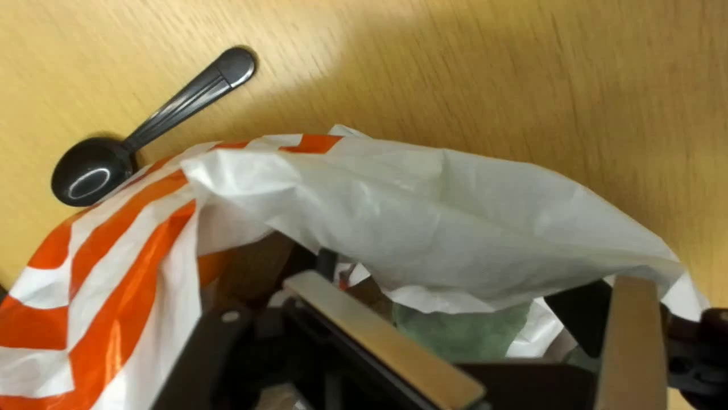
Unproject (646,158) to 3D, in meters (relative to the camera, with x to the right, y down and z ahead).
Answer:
(0.133, -0.023, 0.197)

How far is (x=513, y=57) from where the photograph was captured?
0.603 feet

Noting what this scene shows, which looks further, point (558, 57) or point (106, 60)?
point (106, 60)

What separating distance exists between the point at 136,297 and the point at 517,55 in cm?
17.9

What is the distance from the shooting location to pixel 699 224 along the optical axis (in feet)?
0.689

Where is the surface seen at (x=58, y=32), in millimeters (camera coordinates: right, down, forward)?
(-159, -90, 217)

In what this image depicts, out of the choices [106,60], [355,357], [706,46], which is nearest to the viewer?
[355,357]

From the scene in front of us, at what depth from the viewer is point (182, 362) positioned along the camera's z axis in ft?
0.295

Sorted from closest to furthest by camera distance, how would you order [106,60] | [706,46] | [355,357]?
1. [355,357]
2. [706,46]
3. [106,60]

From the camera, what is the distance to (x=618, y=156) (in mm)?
199

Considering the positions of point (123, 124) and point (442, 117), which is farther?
point (123, 124)

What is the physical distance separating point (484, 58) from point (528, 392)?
14.6 cm

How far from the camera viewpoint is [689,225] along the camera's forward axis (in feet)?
0.692

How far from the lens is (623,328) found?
0.319ft

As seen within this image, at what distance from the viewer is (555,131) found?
19.8 cm

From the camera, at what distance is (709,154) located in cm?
19.1

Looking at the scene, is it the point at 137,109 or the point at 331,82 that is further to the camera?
the point at 137,109

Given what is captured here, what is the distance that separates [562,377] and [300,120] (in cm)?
17.1

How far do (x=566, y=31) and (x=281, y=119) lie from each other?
0.139m

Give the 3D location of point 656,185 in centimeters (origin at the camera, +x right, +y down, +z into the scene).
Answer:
(14.1, -1.0, 20.3)

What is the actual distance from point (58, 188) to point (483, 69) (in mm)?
257

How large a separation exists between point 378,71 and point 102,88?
0.505 ft

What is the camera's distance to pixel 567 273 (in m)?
0.129
